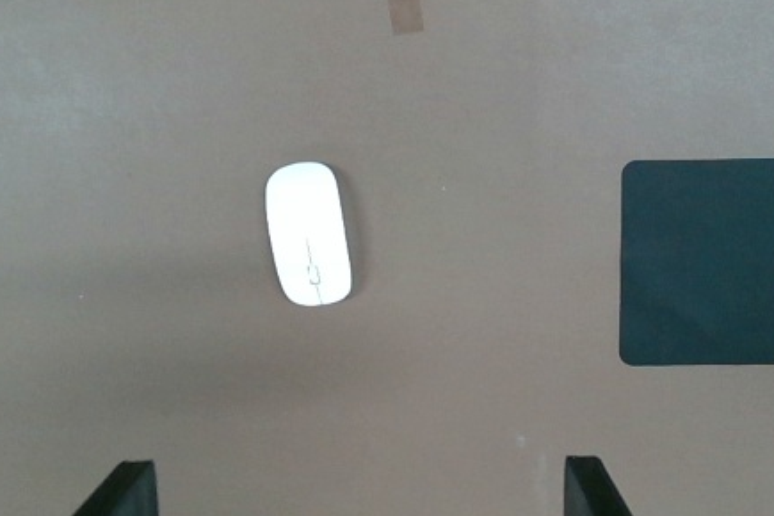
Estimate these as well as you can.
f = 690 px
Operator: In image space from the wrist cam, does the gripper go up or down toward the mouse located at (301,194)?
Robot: up
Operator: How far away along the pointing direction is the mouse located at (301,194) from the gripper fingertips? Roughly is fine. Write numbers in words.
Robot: fourteen inches
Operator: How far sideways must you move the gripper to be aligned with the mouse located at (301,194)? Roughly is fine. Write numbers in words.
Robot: left: three inches
